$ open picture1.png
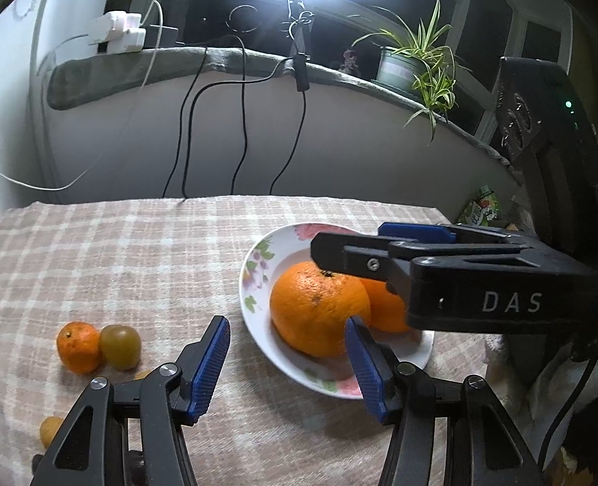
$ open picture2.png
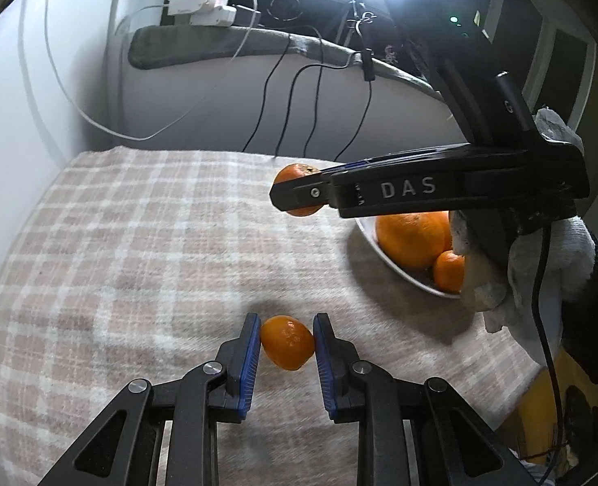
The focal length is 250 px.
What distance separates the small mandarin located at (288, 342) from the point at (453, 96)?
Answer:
Around 132 millimetres.
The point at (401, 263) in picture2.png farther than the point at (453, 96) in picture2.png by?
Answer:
Around 139 millimetres.
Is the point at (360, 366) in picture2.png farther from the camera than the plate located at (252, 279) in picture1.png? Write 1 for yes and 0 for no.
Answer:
0
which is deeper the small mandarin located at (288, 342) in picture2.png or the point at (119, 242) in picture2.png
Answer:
The point at (119, 242) in picture2.png.
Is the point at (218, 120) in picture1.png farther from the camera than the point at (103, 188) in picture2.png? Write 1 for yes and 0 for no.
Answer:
1
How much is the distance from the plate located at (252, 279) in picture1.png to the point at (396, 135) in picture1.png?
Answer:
Around 469 millimetres.
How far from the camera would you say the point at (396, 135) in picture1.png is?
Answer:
Around 484 millimetres.
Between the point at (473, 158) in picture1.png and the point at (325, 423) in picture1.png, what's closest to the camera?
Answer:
The point at (325, 423) in picture1.png.
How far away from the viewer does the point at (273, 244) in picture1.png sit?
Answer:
Around 226 millimetres.
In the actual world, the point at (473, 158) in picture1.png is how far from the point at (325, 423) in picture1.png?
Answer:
Around 785 millimetres.
